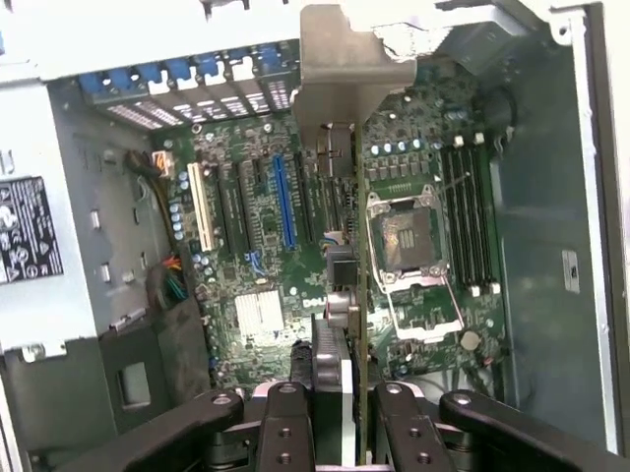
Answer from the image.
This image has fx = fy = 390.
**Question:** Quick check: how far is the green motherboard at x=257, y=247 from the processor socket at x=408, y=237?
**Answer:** 151 millimeters

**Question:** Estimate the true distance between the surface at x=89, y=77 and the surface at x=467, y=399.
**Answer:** 288 millimeters

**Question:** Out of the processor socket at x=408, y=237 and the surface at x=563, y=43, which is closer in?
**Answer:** the surface at x=563, y=43

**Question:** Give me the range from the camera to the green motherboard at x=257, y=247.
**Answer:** 390 millimeters

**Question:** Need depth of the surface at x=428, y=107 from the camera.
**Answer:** 379 millimeters

